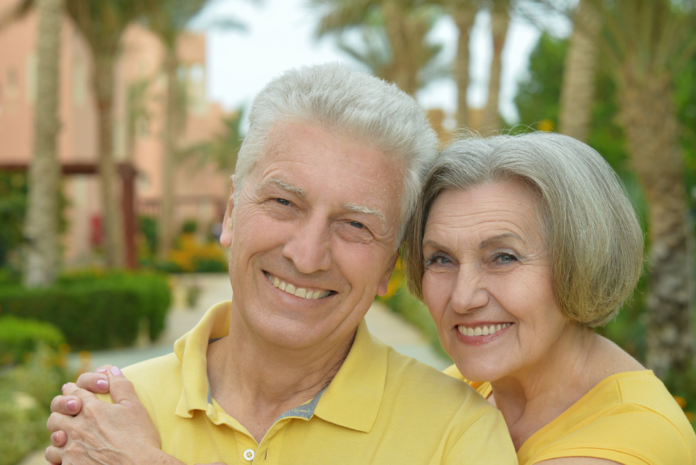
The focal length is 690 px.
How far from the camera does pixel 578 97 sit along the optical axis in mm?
8032

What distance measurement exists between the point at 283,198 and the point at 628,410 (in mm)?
1106

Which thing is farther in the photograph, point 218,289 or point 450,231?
point 218,289

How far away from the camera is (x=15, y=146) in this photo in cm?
2386

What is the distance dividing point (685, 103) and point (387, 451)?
22863 mm

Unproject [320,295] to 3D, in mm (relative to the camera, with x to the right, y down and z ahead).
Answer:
(-77, 173, 1906)

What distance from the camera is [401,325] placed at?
12.9m

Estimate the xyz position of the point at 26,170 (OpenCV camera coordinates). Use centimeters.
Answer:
(-698, -134, 1505)

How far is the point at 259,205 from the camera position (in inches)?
75.3

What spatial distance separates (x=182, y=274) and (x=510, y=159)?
22.3 meters

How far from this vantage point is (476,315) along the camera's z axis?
2029mm

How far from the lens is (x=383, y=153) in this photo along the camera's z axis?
189 centimetres

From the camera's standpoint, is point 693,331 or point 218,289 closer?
point 693,331

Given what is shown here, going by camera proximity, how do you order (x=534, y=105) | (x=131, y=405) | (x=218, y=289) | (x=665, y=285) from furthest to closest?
(x=534, y=105)
(x=218, y=289)
(x=665, y=285)
(x=131, y=405)

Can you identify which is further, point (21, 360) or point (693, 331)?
point (21, 360)

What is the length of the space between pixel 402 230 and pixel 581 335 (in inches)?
27.6

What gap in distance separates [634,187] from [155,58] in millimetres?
39179

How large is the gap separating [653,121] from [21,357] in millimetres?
6876

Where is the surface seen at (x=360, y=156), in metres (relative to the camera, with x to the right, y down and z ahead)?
(0.03, -0.20, 1.85)

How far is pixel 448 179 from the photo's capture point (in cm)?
208

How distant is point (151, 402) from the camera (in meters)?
2.04

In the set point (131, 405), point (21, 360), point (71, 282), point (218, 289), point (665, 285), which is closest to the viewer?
point (131, 405)

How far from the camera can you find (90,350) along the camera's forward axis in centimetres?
1010
